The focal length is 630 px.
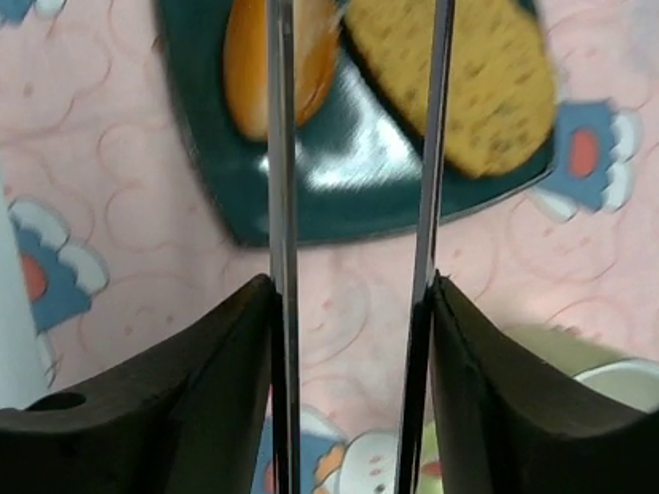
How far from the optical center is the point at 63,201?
0.32m

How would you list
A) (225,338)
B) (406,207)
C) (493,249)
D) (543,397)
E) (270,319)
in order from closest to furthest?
(543,397), (225,338), (270,319), (406,207), (493,249)

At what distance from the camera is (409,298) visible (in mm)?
333

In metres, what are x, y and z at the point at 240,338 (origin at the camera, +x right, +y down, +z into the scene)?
(-0.015, 0.015, 0.107)

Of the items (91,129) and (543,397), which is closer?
(543,397)

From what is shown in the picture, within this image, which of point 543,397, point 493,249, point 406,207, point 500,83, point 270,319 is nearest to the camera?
point 543,397

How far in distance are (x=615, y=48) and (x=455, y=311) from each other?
0.28 metres

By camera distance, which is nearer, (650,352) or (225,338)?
(225,338)

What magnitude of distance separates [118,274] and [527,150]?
0.21 metres

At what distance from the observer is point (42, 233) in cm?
31.6

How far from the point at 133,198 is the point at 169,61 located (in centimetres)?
7.1

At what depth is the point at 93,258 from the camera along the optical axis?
1.046 ft

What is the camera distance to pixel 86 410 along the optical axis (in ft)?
0.24

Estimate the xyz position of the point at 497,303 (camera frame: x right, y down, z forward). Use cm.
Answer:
(9.2, 3.1, 33.8)

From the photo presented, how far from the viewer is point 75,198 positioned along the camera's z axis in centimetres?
31.5

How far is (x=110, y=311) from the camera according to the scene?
1.055 ft

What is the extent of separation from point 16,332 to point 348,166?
0.597 feet

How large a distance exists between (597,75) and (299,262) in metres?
0.19

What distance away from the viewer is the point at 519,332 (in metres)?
0.33

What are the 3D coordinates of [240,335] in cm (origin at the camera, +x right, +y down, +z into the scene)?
(-1.5, 1.5, 10.8)

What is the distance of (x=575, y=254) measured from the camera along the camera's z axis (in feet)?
1.11

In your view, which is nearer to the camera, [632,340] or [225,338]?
[225,338]

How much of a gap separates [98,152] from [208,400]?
25.6 cm
